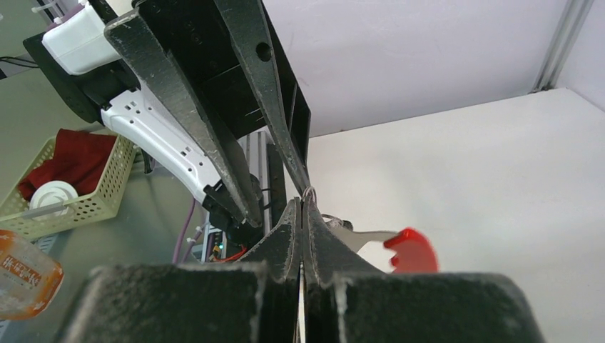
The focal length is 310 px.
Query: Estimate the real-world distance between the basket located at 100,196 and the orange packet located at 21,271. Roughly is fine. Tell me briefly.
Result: About 173 millimetres, straight-line.
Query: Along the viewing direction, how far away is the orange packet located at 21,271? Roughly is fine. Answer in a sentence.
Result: The depth is 486 millimetres.
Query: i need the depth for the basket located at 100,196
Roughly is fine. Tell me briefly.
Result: 615 millimetres, roughly.
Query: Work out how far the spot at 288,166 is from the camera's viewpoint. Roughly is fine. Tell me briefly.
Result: About 161 millimetres from the camera.
